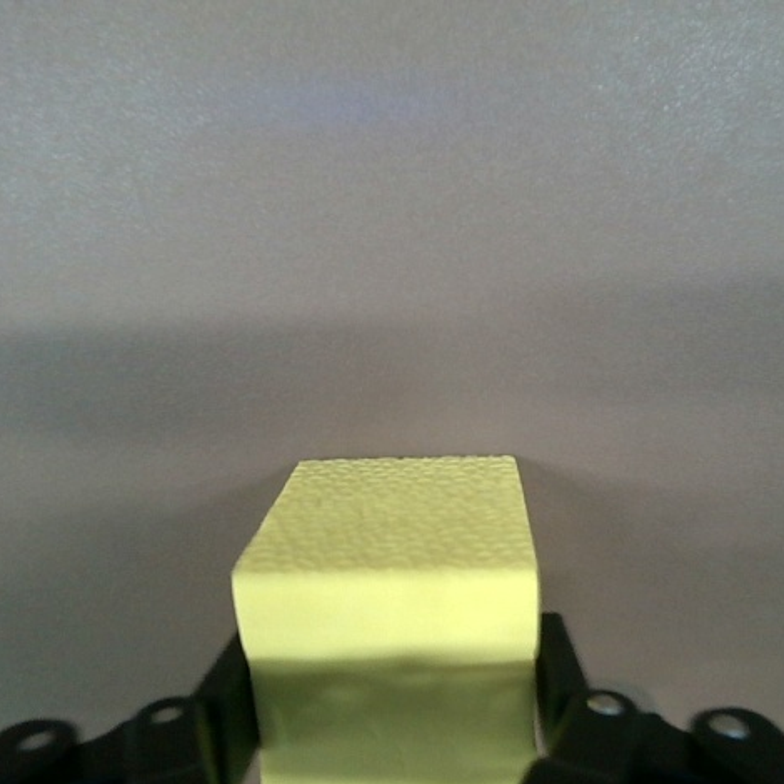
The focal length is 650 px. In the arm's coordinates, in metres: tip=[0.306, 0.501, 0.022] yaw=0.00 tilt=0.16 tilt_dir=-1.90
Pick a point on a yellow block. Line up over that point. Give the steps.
Yellow block: pixel (391, 618)
Where the gripper would land: (405, 637)
Gap right in the picture: about 0.002 m
Gap up in the picture: about 0.029 m
Picture right, in the arm's axes = (cos(yaw), sin(yaw)) = (cos(0.00), sin(0.00)) = (1.000, 0.000)
Picture up, in the arm's axes = (-sin(yaw), cos(yaw)) = (0.000, 1.000)
Move = gap right * picture right + gap up * picture up = 0.002 * (1.000, 0.000) + 0.029 * (0.000, 1.000) = (0.002, 0.029) m
Target = tip + move = (0.306, 0.501) + (0.002, 0.029) = (0.308, 0.530) m
Length of the move = sqrt(0.002^2 + 0.029^2) = 0.029 m
Lined up to begin with (within 0.02 m)? 0.029 >= 0.02, so no
